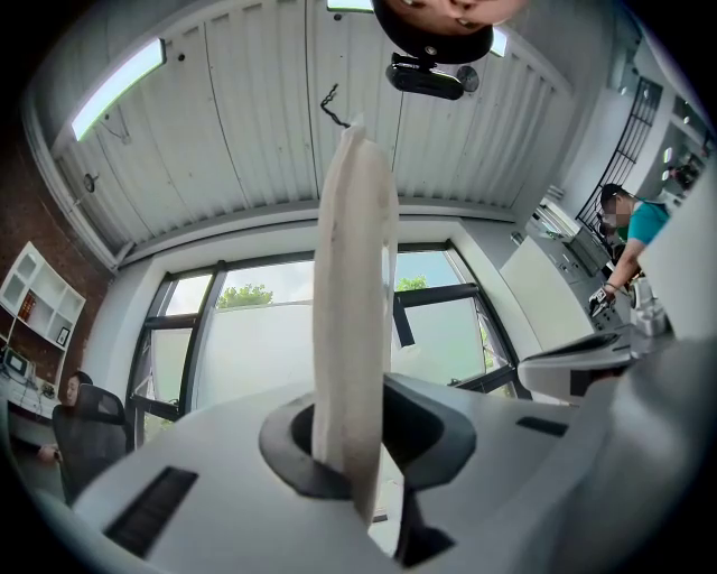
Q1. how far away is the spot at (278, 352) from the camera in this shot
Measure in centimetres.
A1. Roughly 114.9 cm.

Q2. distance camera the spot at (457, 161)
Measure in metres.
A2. Roughly 1.354 m.

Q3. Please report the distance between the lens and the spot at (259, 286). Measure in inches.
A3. Roughly 58.5 in.

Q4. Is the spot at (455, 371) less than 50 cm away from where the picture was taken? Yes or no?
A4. No.

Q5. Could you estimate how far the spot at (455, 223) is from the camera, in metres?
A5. Roughly 1.641 m.

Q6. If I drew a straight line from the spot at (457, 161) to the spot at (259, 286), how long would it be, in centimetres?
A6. Roughly 236.2 cm.

